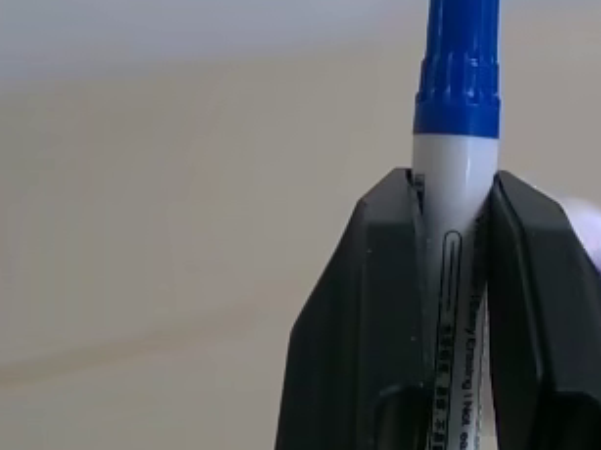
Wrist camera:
Prompt: Tell me the distance from the viewpoint to the spot at pixel x=63, y=347.
Response: ~503 millimetres

Prompt: Check: the spot at pixel x=257, y=12 nearer than 2600 millimetres to camera? Write 1 for yes and 0 for no.
Response: 1

Prompt: 1200 millimetres: is the spot at pixel x=163, y=335 farther than that from the camera? Write 1 for yes and 0 for no.
Response: 0

Prompt: The spot at pixel x=114, y=114 from the spot at pixel x=357, y=269, distance?
Response: ~815 millimetres

